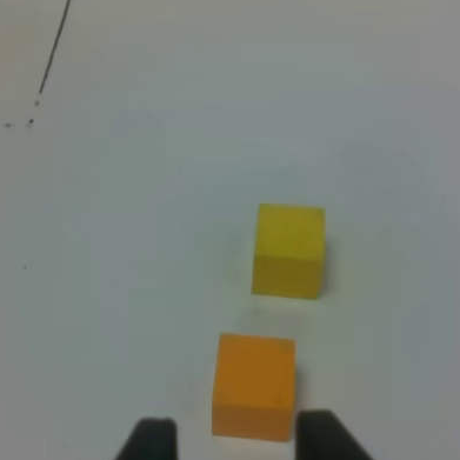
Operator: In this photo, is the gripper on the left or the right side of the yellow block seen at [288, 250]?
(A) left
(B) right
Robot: (A)
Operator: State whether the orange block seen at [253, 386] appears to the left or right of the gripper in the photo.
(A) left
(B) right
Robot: (B)
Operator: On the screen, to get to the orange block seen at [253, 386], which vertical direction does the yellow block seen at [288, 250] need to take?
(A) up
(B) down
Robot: (B)
